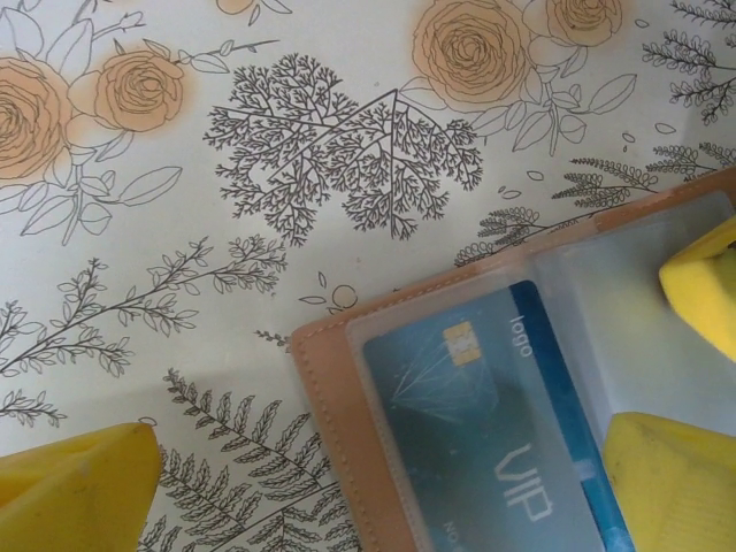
Question: If I'm looking through this camera, how far away is the point at x=329, y=154?
Answer: 140 mm.

Question: If I'm looking through this camera, how far away is the point at x=166, y=177?
Answer: 137 mm.

Question: If I'm looking through this camera, how far away is the point at x=178, y=327?
Answer: 133 mm.

Question: If I'm looking through this camera, how far away is the card holder at x=329, y=437?
Answer: 132 mm.

Question: If I'm looking through this camera, how far away is the point at x=160, y=99?
Answer: 138 mm.

